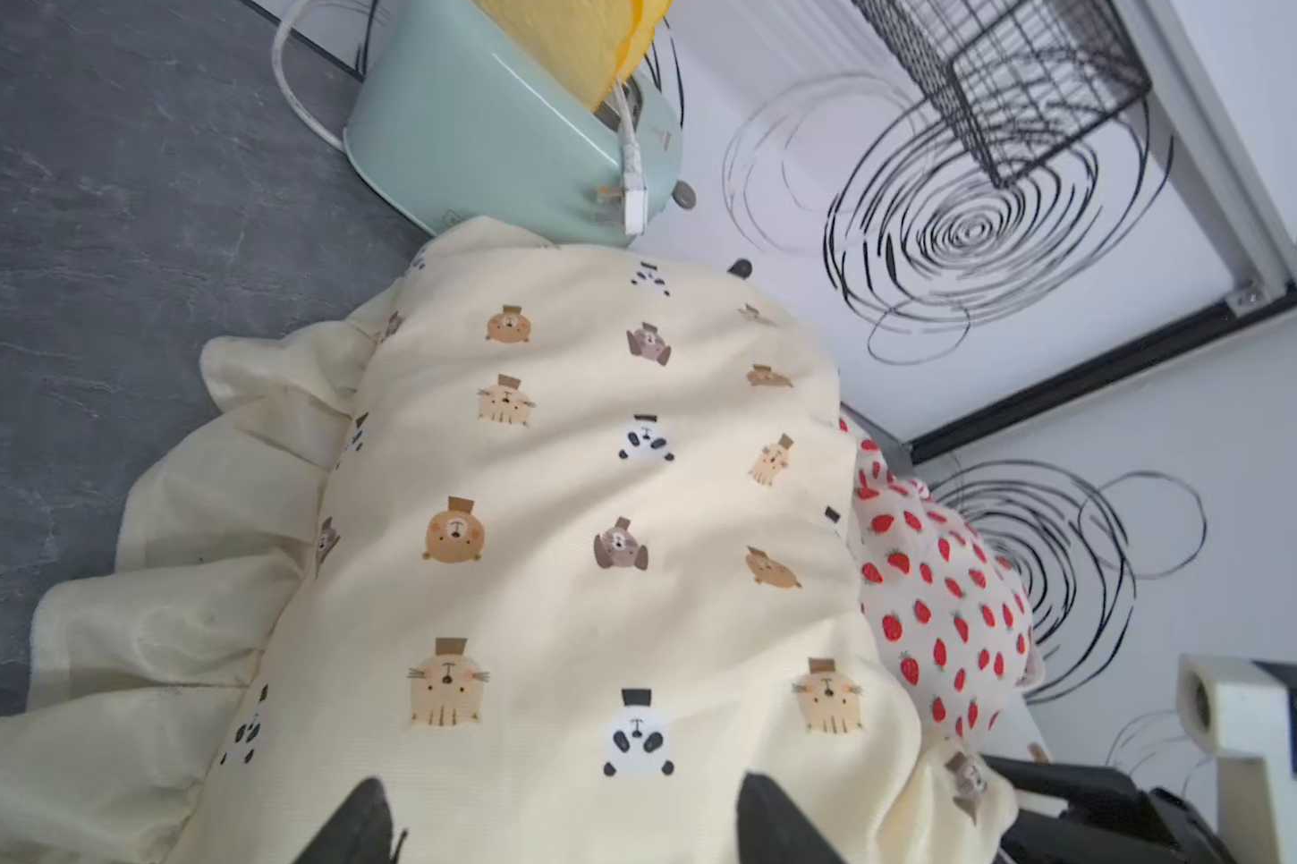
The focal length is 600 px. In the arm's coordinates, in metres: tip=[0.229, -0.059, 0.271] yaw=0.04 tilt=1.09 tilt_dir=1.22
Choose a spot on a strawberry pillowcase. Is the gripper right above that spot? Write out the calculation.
Strawberry pillowcase: pixel (947, 613)
Where the gripper would land: (297, 791)
Offset right in the picture ≈ 0.418 m
Offset up in the picture ≈ 0.106 m
Picture right, in the arm's axes = (cos(yaw), sin(yaw)) = (cos(0.04), sin(0.04)) = (0.999, 0.040)
Picture up, in the arm's axes = (-sin(yaw), cos(yaw)) = (-0.040, 0.999)
Move = offset right × picture right + offset up × picture up = 0.418 × (0.999, 0.040) + 0.106 × (-0.040, 0.999) = (0.413, 0.123) m
Target = tip + move = (0.229, -0.059) + (0.413, 0.123) = (0.642, 0.064) m
Distance to move = √(0.413² + 0.123²) = 0.431 m
Lined up (within 0.02 m)? 0.431 ≥ 0.02, so no
